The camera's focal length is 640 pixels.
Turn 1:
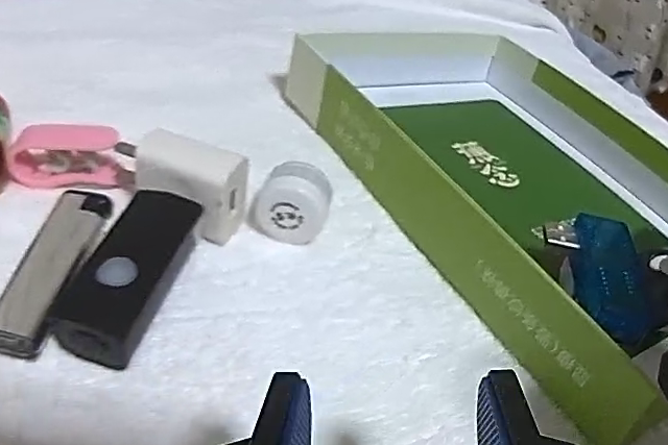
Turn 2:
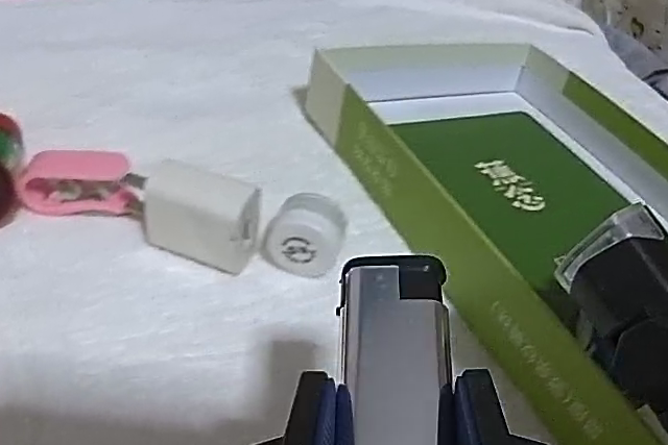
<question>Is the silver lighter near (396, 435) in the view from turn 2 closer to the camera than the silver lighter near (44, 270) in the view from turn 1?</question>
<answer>yes</answer>
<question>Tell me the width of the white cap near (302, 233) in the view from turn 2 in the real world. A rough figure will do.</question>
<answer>3 centimeters</answer>
